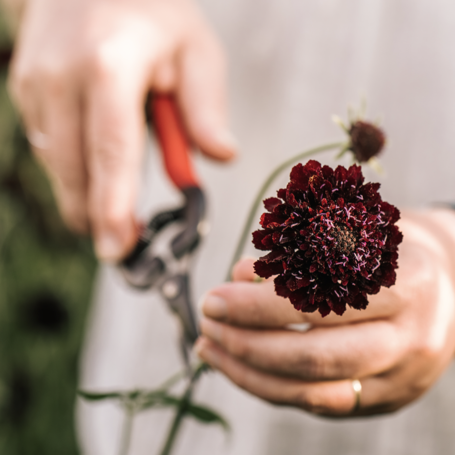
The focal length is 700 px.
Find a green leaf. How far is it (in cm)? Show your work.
Position in the image: (98, 395)
Edges: (77, 394), (122, 396)
Apparent span = √((122 - 77)² + (396 - 394)²) = 45 px
Real span ≈ 1.8 cm
Depth = focal length · real span / apparent span = 700 · 1.8 / 45 = 28.0 cm
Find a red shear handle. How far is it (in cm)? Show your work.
Position in the image: (172, 140)
Edges: (159, 95), (186, 187)
Apparent span = √((186 - 159)² + (187 - 95)²) = 96 px
Real span ≈ 5.4 cm
Depth = focal length · real span / apparent span = 700 · 5.4 / 96 = 39.4 cm
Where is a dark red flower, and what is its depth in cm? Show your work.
Position in the image: (329, 239)
Edges: (318, 162), (333, 311)
Apparent span = √((333 - 318)² + (311 - 162)²) = 150 px
Real span ≈ 4.3 cm
Depth = focal length · real span / apparent span = 700 · 4.3 / 150 = 20.1 cm
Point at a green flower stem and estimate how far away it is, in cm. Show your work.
Position in the image: (263, 193)
Edges: (226, 280), (332, 142)
Apparent span = √((332 - 226)² + (280 - 142)²) = 174 px
Real span ≈ 6.3 cm
Depth = focal length · real span / apparent span = 700 · 6.3 / 174 = 25.3 cm
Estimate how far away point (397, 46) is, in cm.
35.0
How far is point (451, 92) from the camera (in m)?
0.344
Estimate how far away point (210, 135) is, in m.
0.391
